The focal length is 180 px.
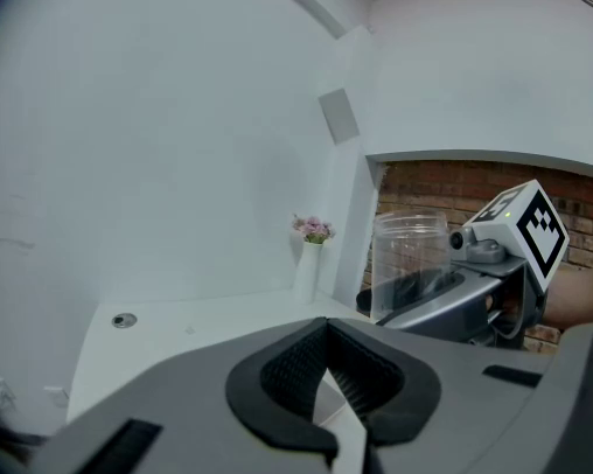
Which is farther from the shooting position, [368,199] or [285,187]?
[368,199]

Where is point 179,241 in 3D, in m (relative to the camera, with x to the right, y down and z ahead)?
(-0.346, 0.012, 0.486)

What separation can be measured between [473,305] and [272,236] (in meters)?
0.637

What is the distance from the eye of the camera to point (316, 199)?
2.523 ft

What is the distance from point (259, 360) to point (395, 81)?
1029 millimetres

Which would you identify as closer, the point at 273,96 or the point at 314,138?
the point at 273,96

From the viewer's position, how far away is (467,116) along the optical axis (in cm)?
36.5

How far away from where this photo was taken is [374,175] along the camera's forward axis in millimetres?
759

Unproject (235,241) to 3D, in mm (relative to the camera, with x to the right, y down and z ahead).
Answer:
(-207, 14, 592)

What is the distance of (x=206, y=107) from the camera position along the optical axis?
44.4cm

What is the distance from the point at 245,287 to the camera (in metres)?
0.642

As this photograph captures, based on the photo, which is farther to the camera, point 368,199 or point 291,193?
point 368,199

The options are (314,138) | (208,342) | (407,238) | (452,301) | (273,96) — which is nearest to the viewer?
(452,301)

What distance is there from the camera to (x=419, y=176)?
2.082 feet

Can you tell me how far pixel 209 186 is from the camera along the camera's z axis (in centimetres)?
51.1

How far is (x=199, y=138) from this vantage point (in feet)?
1.508

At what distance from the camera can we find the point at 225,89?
18.03 inches

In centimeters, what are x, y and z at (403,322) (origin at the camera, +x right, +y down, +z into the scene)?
(5.5, 4.7, 7.7)

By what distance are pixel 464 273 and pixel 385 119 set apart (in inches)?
31.02

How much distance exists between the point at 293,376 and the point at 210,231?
0.543m

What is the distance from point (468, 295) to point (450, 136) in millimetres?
680

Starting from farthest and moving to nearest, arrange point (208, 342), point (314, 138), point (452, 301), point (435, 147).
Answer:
point (314, 138) → point (435, 147) → point (208, 342) → point (452, 301)

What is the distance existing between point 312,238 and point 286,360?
0.553 metres
